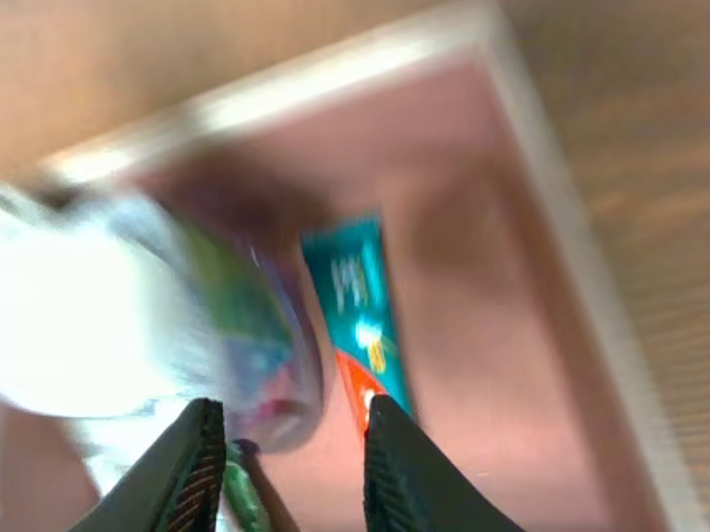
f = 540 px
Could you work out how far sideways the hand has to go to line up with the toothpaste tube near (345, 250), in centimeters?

Right 3 centimeters.

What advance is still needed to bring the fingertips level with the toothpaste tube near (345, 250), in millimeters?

133 millimeters.

